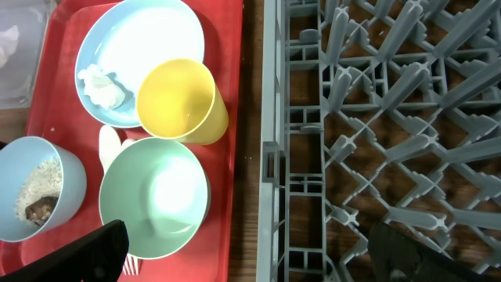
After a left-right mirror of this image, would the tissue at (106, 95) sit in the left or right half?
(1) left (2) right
2

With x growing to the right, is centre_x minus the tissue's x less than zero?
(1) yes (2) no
2

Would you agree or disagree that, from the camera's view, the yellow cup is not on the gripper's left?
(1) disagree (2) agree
1

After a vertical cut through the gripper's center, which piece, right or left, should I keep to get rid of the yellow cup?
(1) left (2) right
2

